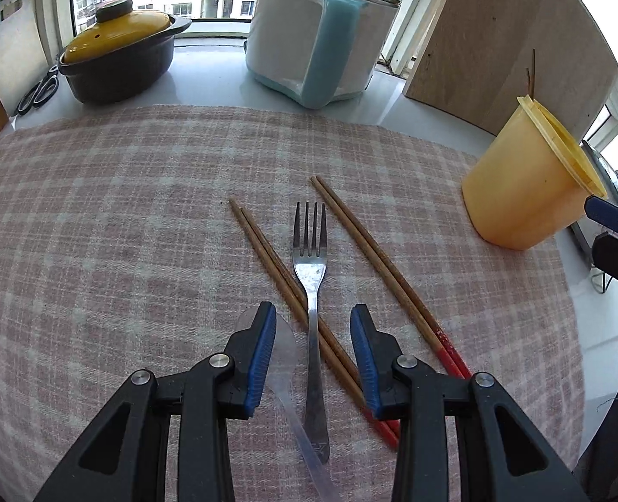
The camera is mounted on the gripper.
Prompt: depth from camera for the pink checked cloth @ (x=116, y=212)
Response: approx. 16.6cm

Prompt: How far does the camera sit from the point at (x=443, y=384)?
Response: approx. 6.9cm

Prompt: How far does the camera sit from the point at (x=371, y=65)?
Response: approx. 25.8cm

Prompt: does the point at (x=199, y=135) sit closer to the lens than the fork @ (x=313, y=290) does
Response: no

Prompt: Find the depth of the point at (x=258, y=299).
Response: approx. 16.9cm

Prompt: Of the point at (x=300, y=313) and the point at (x=401, y=268), which has the smaller depth?
Response: the point at (x=300, y=313)

